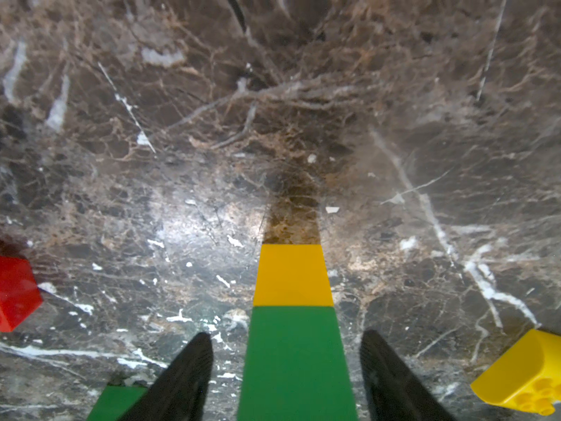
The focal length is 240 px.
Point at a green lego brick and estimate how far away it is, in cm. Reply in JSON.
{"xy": [296, 386], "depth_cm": 6.6}
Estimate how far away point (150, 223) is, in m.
0.119
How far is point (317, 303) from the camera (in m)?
0.092
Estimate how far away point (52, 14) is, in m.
0.083
